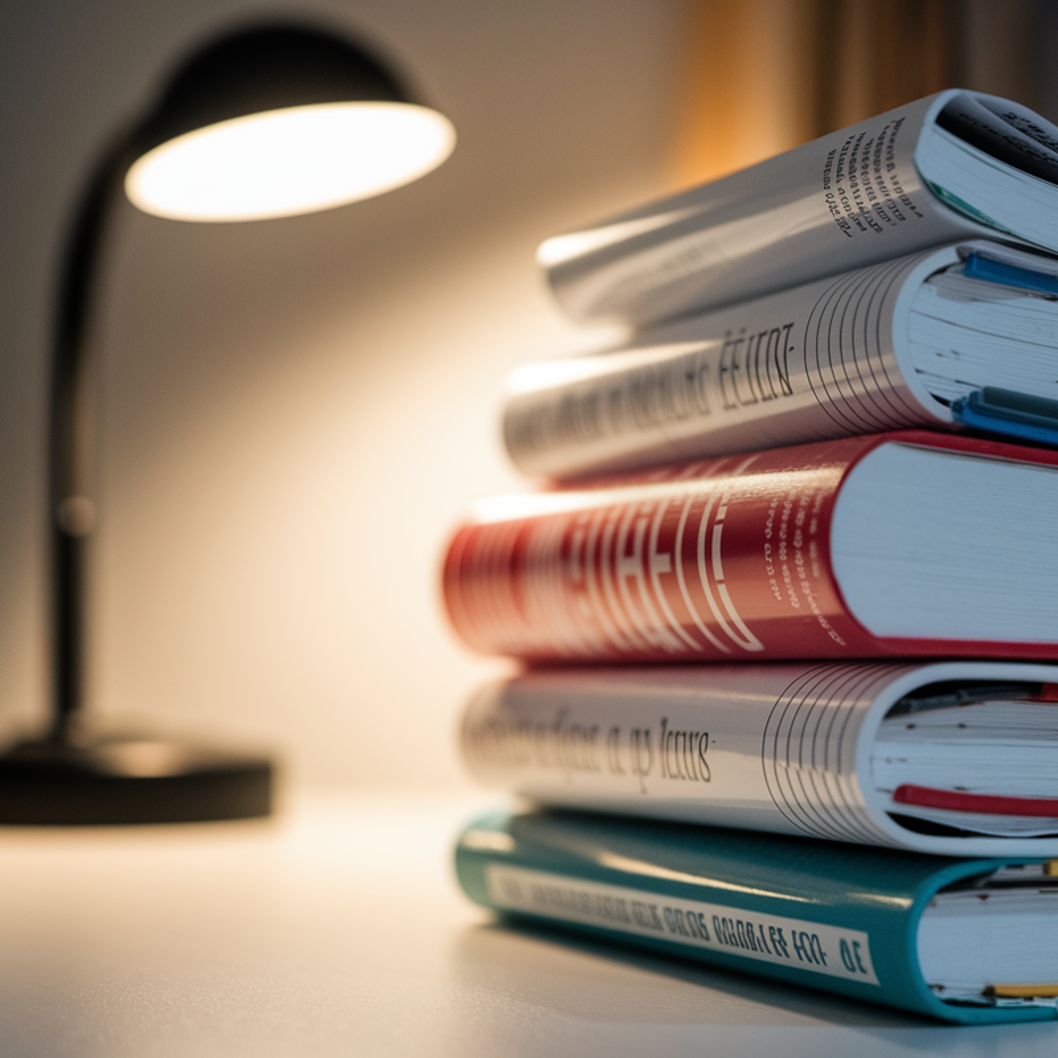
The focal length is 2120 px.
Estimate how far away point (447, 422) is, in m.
1.110
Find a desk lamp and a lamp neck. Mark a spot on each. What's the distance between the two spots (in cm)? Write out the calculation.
Desk lamp: at (187, 168), depth ≈ 96.5 cm
Lamp neck: at (76, 434), depth ≈ 102.3 cm
Offset across the image ≈ 13.4 cm
Depth offset = 102.3 - 96.5 = 5.8 cm
Distance = sqrt(offset across the image^2 + depth offset^2) = sqrt(13.4^2 + 5.8^2) = 14.6 cm
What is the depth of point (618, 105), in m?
1.085
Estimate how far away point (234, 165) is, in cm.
97.2
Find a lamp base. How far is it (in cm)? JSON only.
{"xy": [103, 786], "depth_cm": 96.9}
